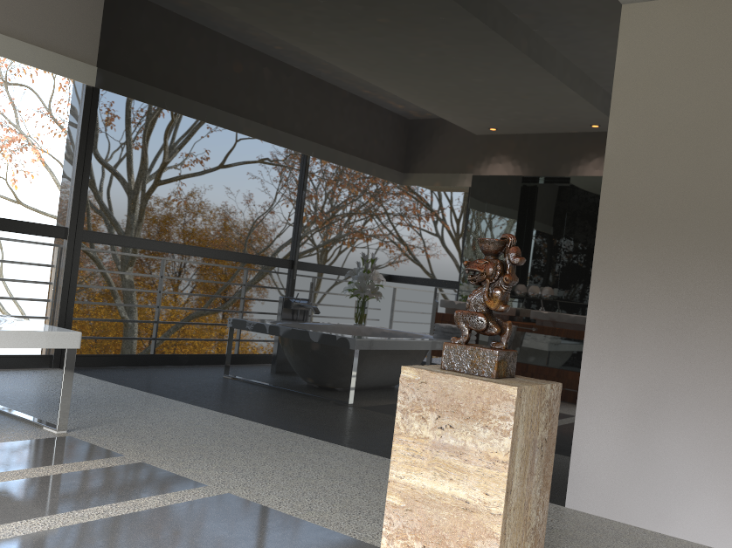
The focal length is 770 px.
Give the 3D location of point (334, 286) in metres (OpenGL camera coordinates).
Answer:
(-0.18, -0.07, -4.41)

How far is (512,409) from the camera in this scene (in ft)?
6.05

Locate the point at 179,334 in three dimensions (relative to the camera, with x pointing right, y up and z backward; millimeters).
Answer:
(-1242, -404, -5117)

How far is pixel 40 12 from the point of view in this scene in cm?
548

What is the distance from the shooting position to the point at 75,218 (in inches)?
231

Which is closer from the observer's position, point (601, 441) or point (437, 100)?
point (601, 441)

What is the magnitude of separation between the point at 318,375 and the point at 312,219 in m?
0.91

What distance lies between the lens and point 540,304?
370cm

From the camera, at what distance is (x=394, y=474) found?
6.60ft

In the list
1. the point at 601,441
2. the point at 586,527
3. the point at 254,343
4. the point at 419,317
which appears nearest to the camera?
the point at 586,527

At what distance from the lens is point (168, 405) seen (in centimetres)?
487

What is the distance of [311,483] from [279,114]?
7.74ft

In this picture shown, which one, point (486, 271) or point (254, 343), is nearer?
point (486, 271)

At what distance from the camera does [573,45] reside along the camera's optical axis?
3713 millimetres

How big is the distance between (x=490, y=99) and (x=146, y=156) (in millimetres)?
2667

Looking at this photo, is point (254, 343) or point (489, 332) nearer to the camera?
point (489, 332)

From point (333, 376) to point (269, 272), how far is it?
2.59ft

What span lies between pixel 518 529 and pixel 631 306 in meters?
1.80

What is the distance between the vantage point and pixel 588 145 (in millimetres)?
3632

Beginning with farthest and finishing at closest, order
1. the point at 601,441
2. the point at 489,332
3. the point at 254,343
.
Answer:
the point at 254,343 → the point at 601,441 → the point at 489,332

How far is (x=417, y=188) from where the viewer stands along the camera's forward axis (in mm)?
4146

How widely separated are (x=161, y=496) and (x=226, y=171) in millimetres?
2550

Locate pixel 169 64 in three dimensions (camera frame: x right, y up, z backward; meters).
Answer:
(-1.38, 1.47, -5.39)
